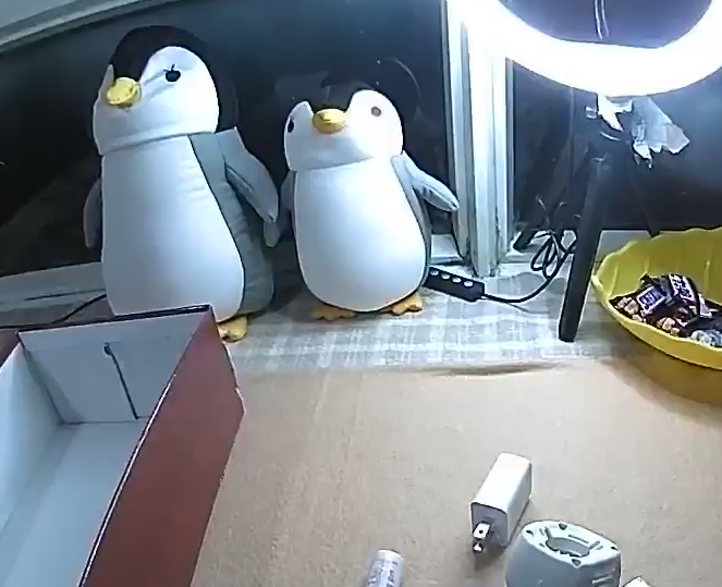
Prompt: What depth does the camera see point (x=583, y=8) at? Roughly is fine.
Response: 0.55 metres

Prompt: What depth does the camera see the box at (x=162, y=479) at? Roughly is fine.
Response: 0.39 metres

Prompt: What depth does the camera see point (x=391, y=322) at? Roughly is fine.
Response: 0.63 metres

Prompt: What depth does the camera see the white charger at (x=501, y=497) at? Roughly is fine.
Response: 0.38 metres

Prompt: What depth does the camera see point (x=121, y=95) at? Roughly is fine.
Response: 0.56 metres

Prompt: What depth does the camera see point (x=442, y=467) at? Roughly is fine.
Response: 0.46 metres

